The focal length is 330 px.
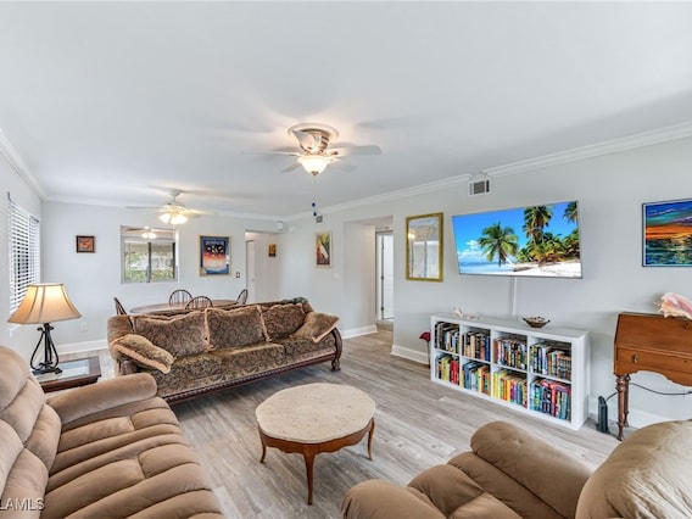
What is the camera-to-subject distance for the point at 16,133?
8.76 ft

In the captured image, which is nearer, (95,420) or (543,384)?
(95,420)

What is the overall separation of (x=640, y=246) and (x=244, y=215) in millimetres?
6198

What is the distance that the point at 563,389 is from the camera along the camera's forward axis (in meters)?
2.93

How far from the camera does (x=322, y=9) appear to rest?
4.53 ft

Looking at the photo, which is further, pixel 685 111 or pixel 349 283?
pixel 349 283

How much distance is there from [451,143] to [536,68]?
1.12 m

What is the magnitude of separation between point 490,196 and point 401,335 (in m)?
2.32

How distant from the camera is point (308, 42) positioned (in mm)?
1587

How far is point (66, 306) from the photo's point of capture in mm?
2634

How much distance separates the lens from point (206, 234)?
6.44 metres

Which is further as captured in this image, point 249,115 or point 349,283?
point 349,283

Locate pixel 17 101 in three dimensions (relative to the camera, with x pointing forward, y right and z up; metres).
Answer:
(2.16, -2.10, 1.01)

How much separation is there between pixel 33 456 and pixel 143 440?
43 cm

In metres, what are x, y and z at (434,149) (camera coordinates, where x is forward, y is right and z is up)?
(3.07, 0.82, 1.02)

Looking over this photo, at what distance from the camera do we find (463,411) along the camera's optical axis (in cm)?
316

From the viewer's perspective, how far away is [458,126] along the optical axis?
2.56 meters

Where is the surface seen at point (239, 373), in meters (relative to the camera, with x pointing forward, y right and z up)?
(3.44, -1.09, -1.17)

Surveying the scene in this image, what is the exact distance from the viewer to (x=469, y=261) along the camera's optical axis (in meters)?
3.78

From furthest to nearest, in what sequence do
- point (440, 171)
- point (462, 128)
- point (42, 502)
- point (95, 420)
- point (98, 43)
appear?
point (440, 171), point (462, 128), point (95, 420), point (98, 43), point (42, 502)

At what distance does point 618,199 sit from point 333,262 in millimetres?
4285

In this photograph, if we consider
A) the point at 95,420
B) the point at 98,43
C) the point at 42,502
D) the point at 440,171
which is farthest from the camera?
the point at 440,171

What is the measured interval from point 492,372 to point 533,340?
21.1 inches
